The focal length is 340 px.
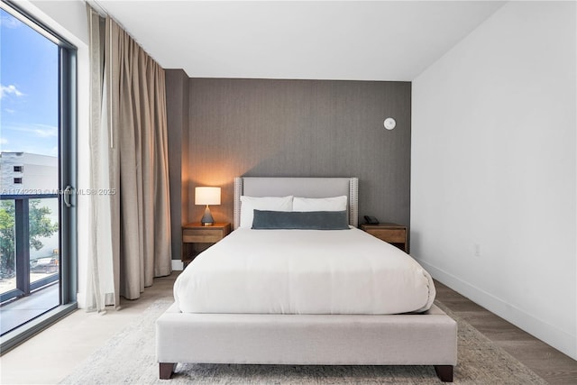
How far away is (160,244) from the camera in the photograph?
13.1ft

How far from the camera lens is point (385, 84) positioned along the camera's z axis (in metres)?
4.62

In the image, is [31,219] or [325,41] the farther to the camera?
[325,41]

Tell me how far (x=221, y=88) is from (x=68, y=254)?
2.70m

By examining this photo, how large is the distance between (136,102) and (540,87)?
11.3 feet

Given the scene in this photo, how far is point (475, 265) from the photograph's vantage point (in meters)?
3.19

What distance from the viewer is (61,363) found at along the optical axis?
2.04m

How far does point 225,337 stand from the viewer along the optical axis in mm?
1859

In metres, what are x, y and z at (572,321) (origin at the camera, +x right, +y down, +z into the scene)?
(1.79, 0.81, 2.15)

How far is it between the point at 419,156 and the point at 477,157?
4.08 feet

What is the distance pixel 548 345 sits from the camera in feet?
7.53

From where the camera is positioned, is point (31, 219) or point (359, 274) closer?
point (359, 274)

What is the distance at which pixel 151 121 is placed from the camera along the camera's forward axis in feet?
12.4

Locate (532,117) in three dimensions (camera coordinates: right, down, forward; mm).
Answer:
(1790, -549, 2502)

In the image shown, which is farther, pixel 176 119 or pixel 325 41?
pixel 176 119

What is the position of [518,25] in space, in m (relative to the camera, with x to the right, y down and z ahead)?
(1.78, -1.29, 2.64)

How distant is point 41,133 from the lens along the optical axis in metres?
2.69

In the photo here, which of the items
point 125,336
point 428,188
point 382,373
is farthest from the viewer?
point 428,188

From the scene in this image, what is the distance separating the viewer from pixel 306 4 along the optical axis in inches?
108

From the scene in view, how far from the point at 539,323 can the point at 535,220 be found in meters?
0.72

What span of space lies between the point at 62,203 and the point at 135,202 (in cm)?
60

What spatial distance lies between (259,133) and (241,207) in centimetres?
103

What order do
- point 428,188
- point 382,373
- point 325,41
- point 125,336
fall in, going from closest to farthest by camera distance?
1. point 382,373
2. point 125,336
3. point 325,41
4. point 428,188
